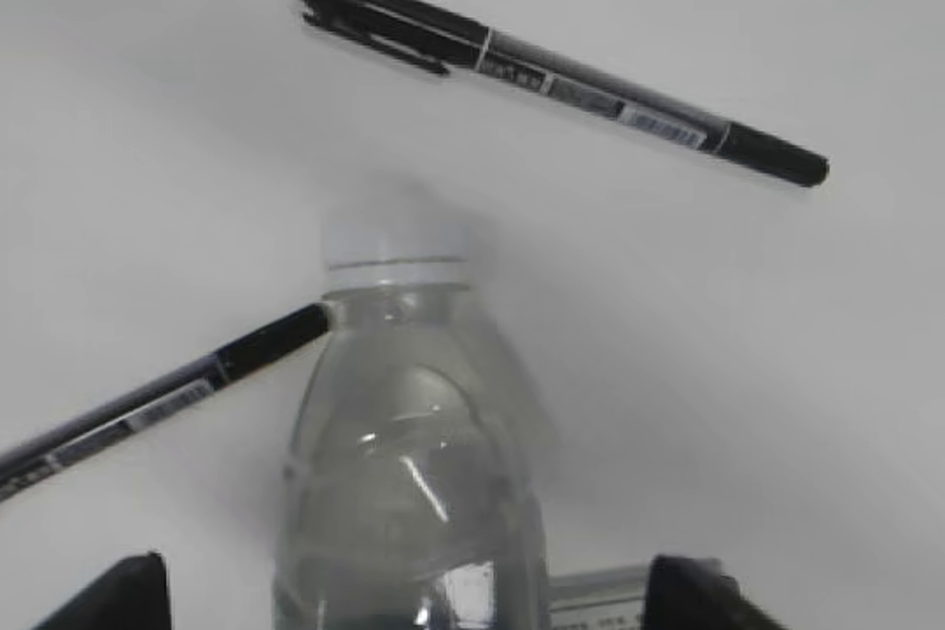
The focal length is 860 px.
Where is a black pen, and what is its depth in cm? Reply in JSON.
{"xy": [413, 32], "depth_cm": 21.1}
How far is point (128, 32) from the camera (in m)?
0.211
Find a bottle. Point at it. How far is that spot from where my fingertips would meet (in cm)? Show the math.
Where the fingertips would meet: pixel (402, 611), depth ≈ 12.0 cm
Bottle: pixel (382, 445), depth ≈ 21.4 cm
Forward = object depth - fingertip depth = 21.4 - 12.0 = 9.4 cm
Right of the fingertips ≈ -0.3 cm
Down from the fingertips ≈ -1.7 cm
Distance = sqrt(forward^2 + right^2 + down^2) = sqrt(9.4^2 + (-0.3)^2 + (-1.7)^2) = 9.6 cm
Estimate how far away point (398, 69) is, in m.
0.213
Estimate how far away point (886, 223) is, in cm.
21.7
